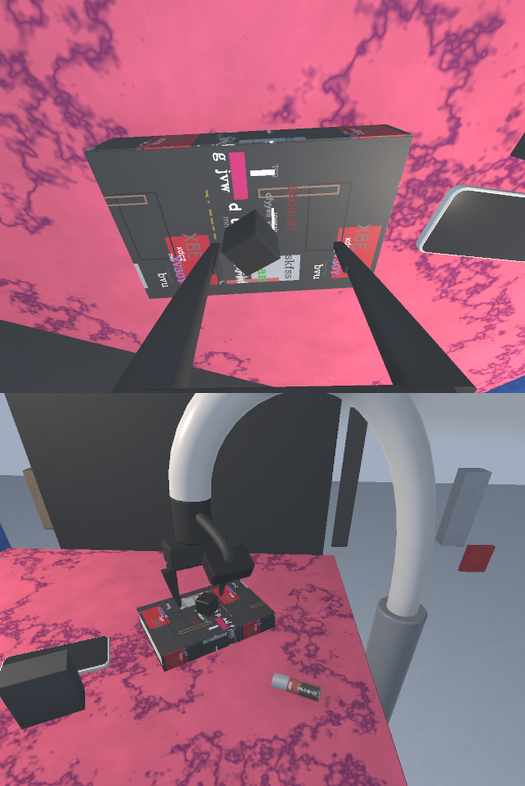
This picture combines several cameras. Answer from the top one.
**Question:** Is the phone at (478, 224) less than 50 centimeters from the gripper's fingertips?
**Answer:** Yep

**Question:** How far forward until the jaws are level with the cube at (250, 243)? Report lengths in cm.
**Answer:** About 1.0 centimeters

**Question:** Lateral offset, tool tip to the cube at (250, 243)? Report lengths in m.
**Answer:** Left 0.016 meters

